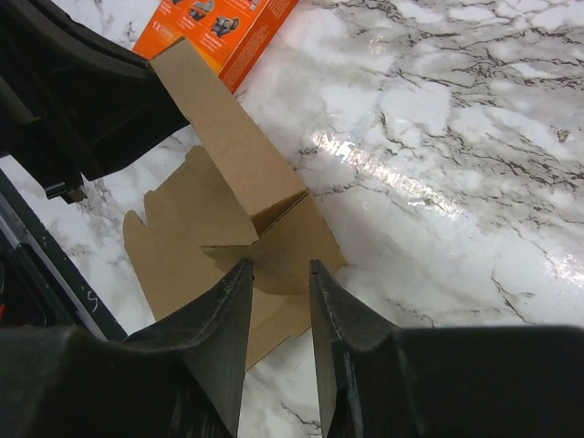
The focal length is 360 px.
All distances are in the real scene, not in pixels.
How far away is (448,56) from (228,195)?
0.543 feet

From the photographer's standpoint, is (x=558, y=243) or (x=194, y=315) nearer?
(x=194, y=315)

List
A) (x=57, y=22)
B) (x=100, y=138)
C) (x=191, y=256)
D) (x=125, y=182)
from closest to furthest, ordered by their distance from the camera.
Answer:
(x=57, y=22) → (x=100, y=138) → (x=191, y=256) → (x=125, y=182)

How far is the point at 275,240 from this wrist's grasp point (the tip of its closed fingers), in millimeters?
17

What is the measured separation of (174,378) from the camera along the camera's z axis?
0.180 feet

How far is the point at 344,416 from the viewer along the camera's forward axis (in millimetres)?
63

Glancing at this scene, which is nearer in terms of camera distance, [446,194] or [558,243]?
[558,243]

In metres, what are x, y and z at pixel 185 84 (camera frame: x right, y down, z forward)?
(-0.053, -0.067, 0.175)

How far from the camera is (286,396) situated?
22.4 centimetres

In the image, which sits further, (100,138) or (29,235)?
(29,235)

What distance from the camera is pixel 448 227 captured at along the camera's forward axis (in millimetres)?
194

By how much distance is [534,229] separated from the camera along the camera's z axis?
0.578ft

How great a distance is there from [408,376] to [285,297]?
0.191 metres

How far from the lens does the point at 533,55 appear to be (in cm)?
18.5

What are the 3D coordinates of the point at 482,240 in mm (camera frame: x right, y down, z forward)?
(98, 10, 186)

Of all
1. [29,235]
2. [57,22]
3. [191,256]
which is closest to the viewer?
[57,22]

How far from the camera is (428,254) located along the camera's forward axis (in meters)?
0.197

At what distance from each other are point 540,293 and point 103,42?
249 mm

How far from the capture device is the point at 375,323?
0.269 ft

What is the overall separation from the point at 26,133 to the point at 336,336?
0.546 ft

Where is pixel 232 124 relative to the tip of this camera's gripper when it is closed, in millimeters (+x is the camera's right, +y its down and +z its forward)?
(-21, -61, 4)

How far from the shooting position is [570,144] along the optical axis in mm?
174

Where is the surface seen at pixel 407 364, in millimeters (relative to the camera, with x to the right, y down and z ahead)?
(10, 13, 33)

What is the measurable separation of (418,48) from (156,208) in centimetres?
22.2

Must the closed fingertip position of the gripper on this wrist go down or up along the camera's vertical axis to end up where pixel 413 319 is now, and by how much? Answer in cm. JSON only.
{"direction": "down", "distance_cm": 3.5}

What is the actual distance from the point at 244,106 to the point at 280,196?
0.162 metres

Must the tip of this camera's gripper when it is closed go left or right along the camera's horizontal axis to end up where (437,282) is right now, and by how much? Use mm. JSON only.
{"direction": "right", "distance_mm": 83}
